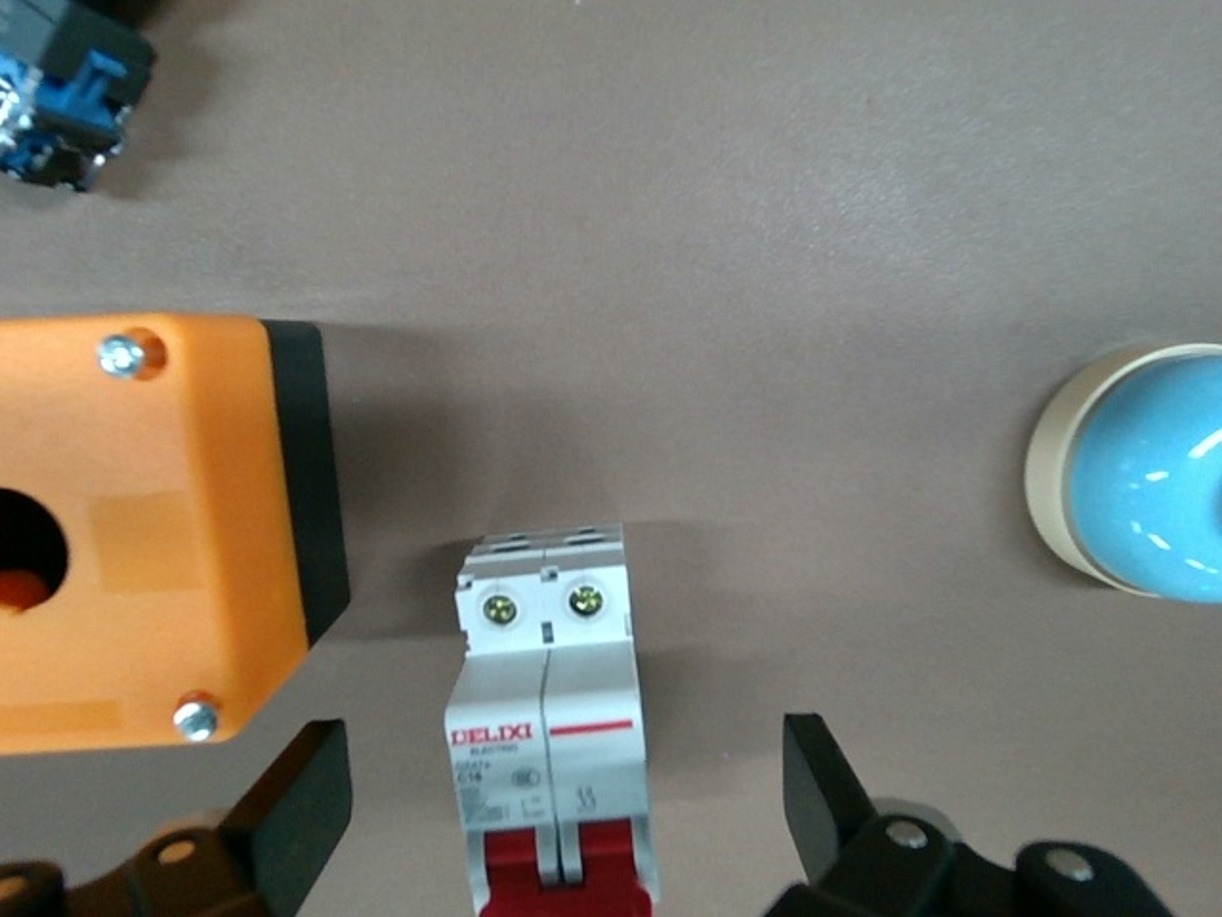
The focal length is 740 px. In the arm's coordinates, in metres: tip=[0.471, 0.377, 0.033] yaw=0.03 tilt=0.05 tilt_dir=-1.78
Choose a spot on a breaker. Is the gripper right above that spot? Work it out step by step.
Breaker: pixel (554, 738)
Where the gripper would land: (566, 730)
Offset right in the picture ≈ 0.000 m
Offset up in the picture ≈ 0.015 m
Picture right, in the arm's axes = (cos(yaw), sin(yaw)) = (cos(0.03), sin(0.03)) = (1.000, 0.030)
Picture up, in the arm's axes = (-sin(yaw), cos(yaw)) = (-0.030, 1.000)
Move = offset right × picture right + offset up × picture up = 0.000 × (1.000, 0.030) + 0.015 × (-0.030, 1.000) = (0.000, 0.015) m
New position = tip + move = (0.471, 0.377) + (0.000, 0.015) = (0.471, 0.392) m
Distance to move = √(0.000² + 0.015²) = 0.015 m
Lined up (within 0.02 m)? 0.015 < 0.02, so yes
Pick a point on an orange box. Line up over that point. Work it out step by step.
Orange box: pixel (144, 537)
Where the gripper would land: (566, 730)
Offset right in the picture ≈ -0.068 m
Offset up in the picture ≈ 0.053 m
Picture right, in the arm's axes = (cos(yaw), sin(yaw)) = (cos(0.03), sin(0.03)) = (1.000, 0.030)
Picture up, in the arm's axes = (-sin(yaw), cos(yaw)) = (-0.030, 1.000)
Move = offset right × picture right + offset up × picture up = -0.068 × (1.000, 0.030) + 0.053 × (-0.030, 1.000) = (-0.070, 0.051) m
New position = tip + move = (0.471, 0.377) + (-0.070, 0.051) = (0.401, 0.428) m
Distance to move = √((-0.070)² + 0.051²) = 0.087 m
Lined up already (within 0.02 m)? 0.087 ≥ 0.02, so no
